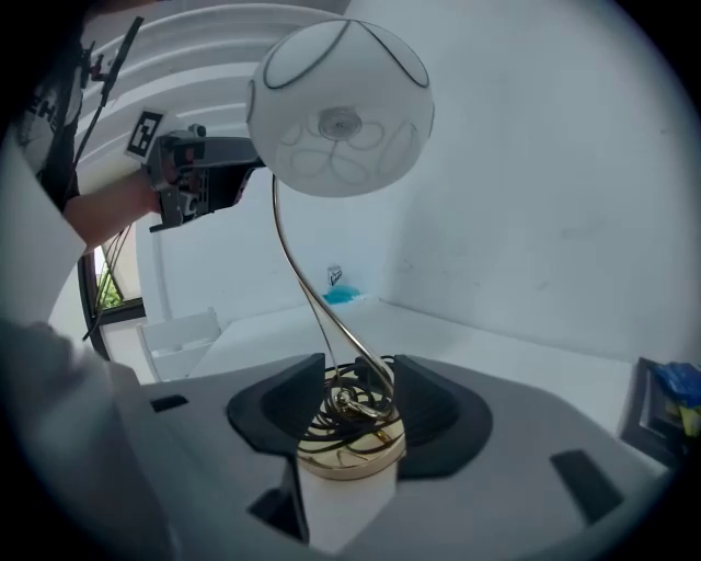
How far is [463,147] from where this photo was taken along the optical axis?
24.8 centimetres

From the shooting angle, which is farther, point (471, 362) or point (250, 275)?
point (250, 275)

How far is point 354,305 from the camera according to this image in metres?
0.626

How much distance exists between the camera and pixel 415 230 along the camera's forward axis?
42.6 cm

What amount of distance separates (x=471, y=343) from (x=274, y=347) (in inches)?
17.24

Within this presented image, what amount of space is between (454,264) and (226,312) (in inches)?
33.10

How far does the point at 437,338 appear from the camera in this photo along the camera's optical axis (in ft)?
1.026

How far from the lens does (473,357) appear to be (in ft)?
0.738

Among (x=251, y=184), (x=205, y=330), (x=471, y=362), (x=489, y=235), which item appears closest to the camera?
(x=471, y=362)

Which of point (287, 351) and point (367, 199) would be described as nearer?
point (287, 351)

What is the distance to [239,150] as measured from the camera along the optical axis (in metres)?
0.142

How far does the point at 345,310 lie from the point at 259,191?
0.638 m

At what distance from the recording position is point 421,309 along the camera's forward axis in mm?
453

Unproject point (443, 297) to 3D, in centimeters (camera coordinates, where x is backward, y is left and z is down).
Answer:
(-38.2, -22.4, 5.4)

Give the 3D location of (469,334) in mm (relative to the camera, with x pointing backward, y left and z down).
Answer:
(-293, -241, 123)

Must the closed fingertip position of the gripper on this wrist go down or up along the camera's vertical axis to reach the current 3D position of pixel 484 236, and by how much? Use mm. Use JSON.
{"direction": "up", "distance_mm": 130}

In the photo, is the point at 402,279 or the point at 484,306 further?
the point at 402,279

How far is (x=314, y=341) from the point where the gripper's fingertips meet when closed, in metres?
0.311

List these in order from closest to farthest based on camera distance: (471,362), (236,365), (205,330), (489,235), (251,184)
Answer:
1. (471,362)
2. (489,235)
3. (236,365)
4. (205,330)
5. (251,184)

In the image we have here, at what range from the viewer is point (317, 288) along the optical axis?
2.494ft

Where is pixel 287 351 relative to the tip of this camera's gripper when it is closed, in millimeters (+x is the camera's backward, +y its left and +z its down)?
(-243, 146, 122)

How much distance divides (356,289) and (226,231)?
630mm

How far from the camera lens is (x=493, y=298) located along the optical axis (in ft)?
0.869

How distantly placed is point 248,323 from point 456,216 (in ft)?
2.433

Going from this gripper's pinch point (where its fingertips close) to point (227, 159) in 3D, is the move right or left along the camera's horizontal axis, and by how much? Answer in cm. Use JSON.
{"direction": "left", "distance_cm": 14.0}

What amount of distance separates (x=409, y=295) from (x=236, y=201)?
48.5 centimetres

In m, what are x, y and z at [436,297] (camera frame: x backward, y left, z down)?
(-0.400, -0.215, 0.056)
